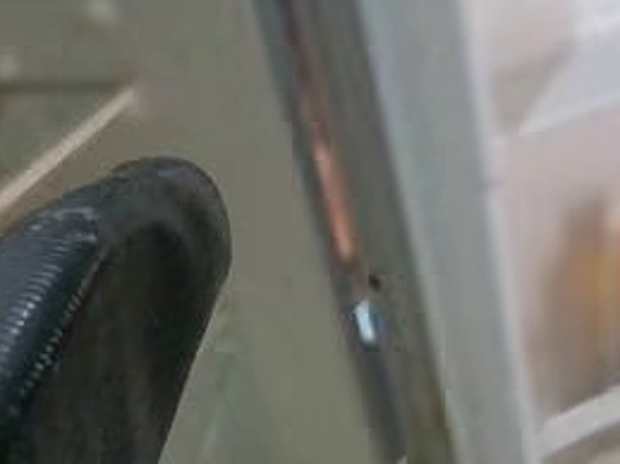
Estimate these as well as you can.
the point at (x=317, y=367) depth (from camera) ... 67.4 cm
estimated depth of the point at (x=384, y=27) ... 49.6 cm
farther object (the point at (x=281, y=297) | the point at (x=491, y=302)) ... the point at (x=281, y=297)
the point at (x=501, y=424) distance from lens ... 60.9 cm
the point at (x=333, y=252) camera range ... 61.1 cm
